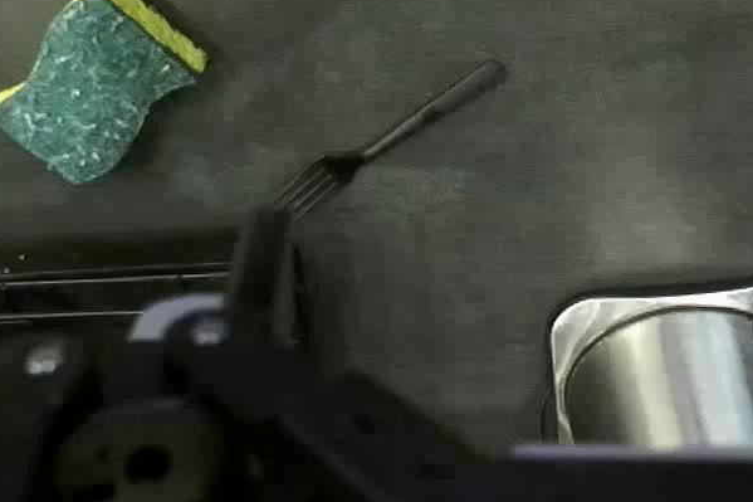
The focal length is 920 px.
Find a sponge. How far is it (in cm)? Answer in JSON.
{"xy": [115, 59], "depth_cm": 49.1}
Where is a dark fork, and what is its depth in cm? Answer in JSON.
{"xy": [327, 175], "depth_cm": 54.7}
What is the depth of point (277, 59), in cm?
50.7
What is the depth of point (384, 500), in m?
0.081
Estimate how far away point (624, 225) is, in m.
0.561
